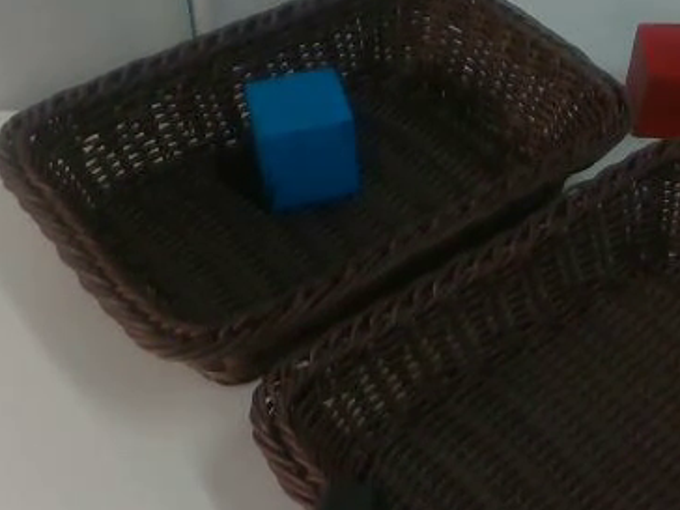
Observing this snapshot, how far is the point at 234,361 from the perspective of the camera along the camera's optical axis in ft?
1.692

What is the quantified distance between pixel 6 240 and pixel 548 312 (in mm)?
289

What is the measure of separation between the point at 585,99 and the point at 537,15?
0.171m

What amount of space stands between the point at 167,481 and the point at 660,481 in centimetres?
22.0

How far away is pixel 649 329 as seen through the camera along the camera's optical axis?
56.0 centimetres

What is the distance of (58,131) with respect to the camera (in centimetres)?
59.1

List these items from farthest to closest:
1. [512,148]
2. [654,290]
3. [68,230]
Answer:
[512,148]
[654,290]
[68,230]

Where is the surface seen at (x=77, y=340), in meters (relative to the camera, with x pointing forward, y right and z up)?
(0.578, -0.129, -0.042)

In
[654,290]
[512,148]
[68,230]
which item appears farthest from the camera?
[512,148]

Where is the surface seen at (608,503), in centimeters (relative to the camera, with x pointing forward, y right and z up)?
(49.5, 11.7, -10.8)

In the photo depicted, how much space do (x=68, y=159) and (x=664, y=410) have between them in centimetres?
32.1

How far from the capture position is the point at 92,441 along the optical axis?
21.19 inches

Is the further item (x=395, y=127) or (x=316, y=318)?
(x=395, y=127)

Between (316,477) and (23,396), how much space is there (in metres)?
0.178

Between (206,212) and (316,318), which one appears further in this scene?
(206,212)

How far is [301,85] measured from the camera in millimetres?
600

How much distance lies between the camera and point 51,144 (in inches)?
23.20

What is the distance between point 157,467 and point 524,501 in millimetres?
166

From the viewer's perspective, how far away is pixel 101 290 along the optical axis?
50.6 centimetres

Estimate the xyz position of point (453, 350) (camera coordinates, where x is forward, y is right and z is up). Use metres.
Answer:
(0.531, 0.053, -0.044)

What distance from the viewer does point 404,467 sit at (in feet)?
1.670

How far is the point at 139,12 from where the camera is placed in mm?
699

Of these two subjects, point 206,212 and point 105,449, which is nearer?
point 105,449
